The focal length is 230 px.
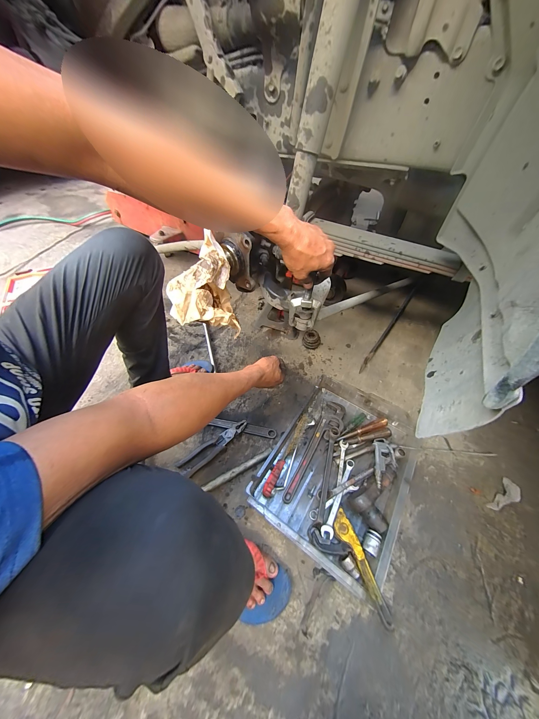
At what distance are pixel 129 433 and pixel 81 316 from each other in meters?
0.33

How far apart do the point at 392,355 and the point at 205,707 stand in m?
0.99

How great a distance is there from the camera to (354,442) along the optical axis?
0.67 meters

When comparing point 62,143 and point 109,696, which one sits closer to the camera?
point 62,143

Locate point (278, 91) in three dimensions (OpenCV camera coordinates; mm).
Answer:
(19, -582, 502)

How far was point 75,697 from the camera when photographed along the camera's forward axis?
0.40 m

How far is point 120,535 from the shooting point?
5.86 inches

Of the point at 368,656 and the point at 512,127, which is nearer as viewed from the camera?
the point at 512,127

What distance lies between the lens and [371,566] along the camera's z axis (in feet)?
1.68

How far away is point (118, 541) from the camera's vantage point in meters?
0.15

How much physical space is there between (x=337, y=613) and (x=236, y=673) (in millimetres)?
211

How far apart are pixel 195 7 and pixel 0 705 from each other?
1314 millimetres

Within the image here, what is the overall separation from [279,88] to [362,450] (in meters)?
0.89

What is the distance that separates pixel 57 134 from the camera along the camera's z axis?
7.89 inches

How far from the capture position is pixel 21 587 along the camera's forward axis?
0.461ft

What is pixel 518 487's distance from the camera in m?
0.62

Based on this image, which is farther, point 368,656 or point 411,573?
point 411,573

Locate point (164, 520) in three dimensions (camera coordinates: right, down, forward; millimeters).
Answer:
(-72, 110, 158)

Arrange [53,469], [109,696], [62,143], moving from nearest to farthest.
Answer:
[53,469]
[62,143]
[109,696]

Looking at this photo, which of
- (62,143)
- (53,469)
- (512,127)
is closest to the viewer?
(53,469)

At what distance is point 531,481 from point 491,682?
18.02 inches

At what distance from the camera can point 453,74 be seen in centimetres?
38.8

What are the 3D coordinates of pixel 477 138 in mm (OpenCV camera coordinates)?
(371, -395, 412)
